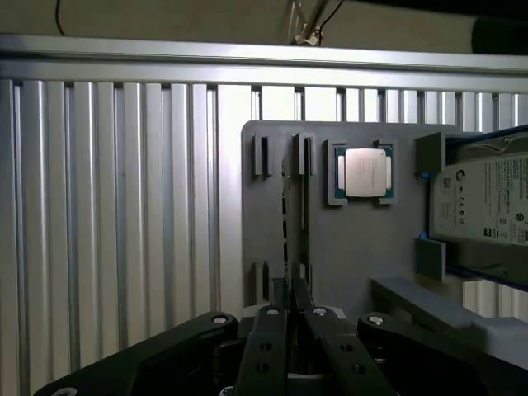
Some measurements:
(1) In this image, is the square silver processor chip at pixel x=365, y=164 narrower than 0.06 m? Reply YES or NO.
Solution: YES
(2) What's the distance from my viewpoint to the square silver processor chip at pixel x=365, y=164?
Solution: 28.1 cm
